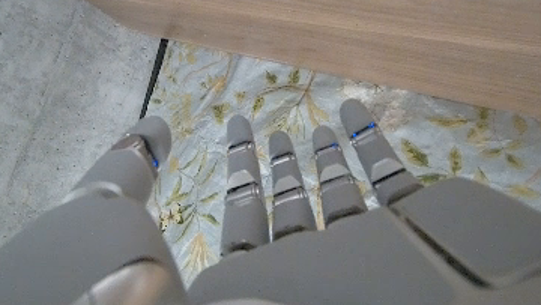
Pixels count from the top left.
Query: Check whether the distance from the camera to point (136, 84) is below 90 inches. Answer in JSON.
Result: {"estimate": true}
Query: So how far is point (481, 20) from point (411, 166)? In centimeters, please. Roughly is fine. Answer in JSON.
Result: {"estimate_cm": 22}
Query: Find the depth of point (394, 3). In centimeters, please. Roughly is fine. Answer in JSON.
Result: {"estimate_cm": 33}
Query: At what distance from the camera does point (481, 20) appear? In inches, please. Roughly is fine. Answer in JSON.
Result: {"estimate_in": 12}
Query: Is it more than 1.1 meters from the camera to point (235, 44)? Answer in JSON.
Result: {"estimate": false}
